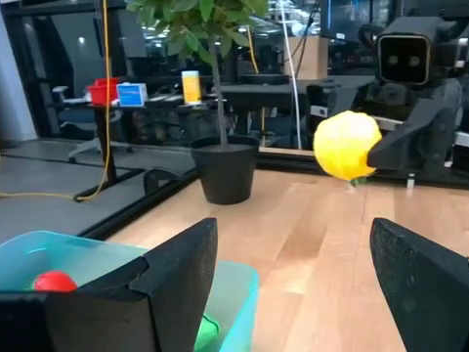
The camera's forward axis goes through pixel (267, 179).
Tell me the coordinates of the yellow lemon in the camera's frame of reference, where the axes are x right, y up, z forward, in metres.
Answer:
0.056, 0.031, 0.221
